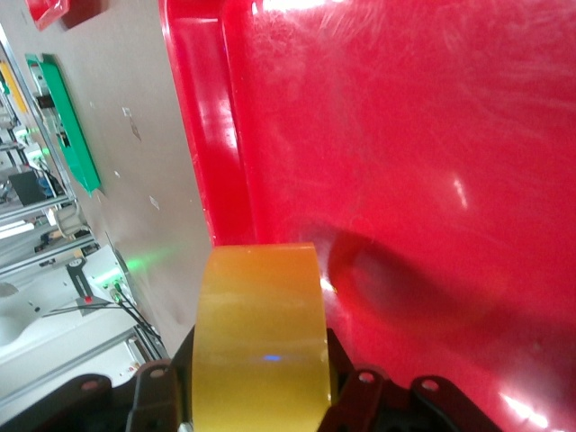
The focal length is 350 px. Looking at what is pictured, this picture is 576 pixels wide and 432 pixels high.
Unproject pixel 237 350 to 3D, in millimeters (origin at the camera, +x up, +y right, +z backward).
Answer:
(-47, -19, -123)

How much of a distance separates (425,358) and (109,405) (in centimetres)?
14.4

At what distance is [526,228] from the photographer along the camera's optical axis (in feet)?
0.381

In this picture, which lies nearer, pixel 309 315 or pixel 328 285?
pixel 309 315

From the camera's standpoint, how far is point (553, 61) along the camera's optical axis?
0.095 metres

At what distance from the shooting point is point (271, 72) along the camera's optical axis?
0.625 feet

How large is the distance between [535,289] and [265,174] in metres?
0.163

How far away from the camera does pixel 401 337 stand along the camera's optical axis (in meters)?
0.185

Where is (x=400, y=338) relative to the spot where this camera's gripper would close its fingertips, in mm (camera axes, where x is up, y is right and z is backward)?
(-6, 70, -23)

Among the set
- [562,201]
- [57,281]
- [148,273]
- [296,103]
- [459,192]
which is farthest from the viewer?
[57,281]

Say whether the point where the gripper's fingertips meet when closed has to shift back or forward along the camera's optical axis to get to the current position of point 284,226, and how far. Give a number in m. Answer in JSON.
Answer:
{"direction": "forward", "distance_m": 0.076}

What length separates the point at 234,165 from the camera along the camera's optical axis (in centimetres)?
24.7

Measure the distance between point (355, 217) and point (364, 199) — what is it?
14mm

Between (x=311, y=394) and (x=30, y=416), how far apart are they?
0.082 meters

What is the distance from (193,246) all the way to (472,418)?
38.4 centimetres

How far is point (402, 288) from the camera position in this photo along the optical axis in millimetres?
172

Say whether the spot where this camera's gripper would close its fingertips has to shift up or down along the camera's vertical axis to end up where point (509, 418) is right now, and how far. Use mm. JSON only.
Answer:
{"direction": "down", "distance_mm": 28}

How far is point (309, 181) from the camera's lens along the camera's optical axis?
0.654 ft

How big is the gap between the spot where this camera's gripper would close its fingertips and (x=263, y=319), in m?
0.043

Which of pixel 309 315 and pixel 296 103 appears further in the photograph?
pixel 296 103

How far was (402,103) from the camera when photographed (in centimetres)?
13.5

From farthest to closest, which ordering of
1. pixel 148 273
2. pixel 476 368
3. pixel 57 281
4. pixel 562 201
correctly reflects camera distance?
pixel 57 281
pixel 148 273
pixel 476 368
pixel 562 201

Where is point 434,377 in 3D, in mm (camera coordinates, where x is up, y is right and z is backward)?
(-52, 46, -111)

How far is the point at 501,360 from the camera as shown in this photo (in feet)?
0.468

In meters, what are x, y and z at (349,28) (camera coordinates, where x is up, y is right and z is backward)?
(0.077, 0.024, -0.141)

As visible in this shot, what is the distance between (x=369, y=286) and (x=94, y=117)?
0.627m

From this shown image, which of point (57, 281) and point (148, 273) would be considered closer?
point (148, 273)
